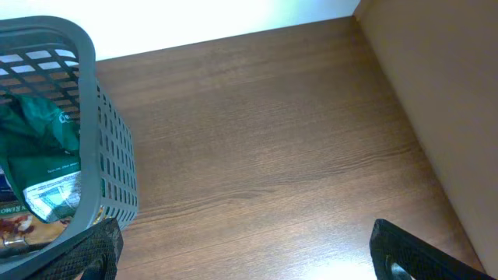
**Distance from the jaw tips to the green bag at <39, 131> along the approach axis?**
21.2 centimetres

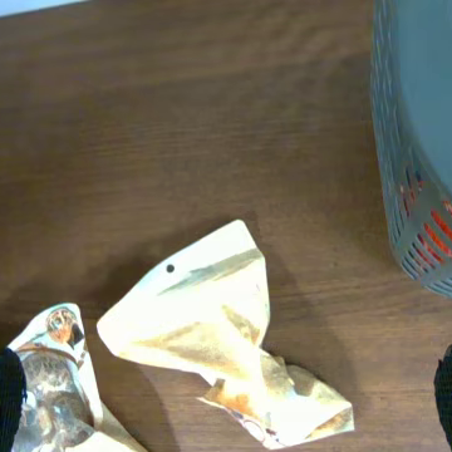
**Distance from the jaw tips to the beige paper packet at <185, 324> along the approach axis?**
19.7 centimetres

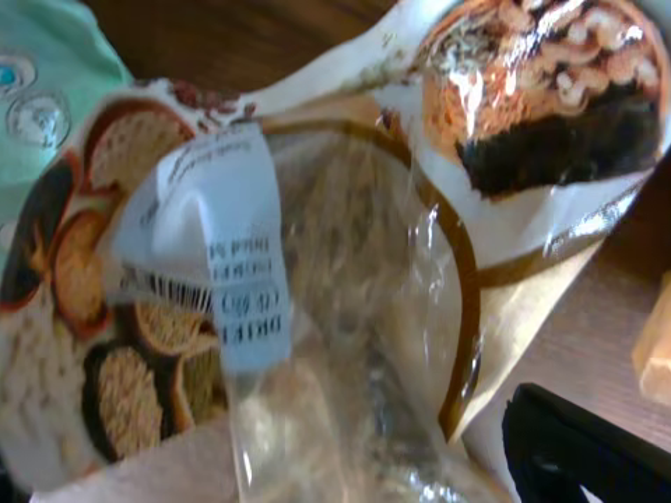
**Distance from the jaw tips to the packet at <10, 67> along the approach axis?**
2.9 centimetres

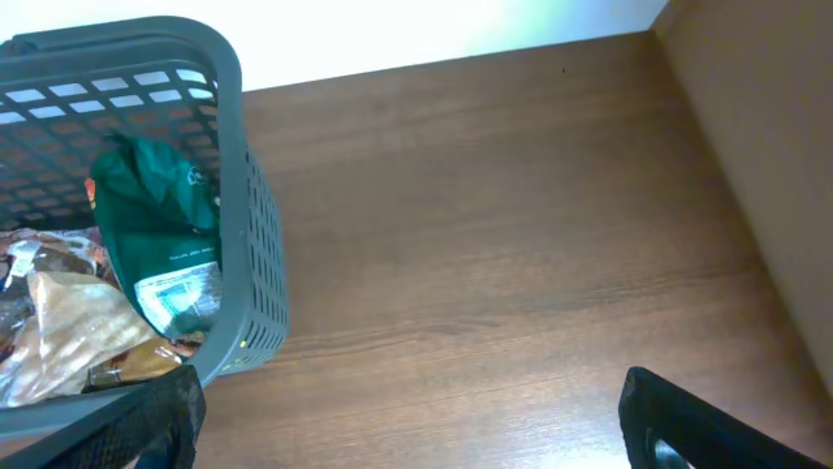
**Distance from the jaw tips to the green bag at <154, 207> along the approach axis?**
23.8 centimetres

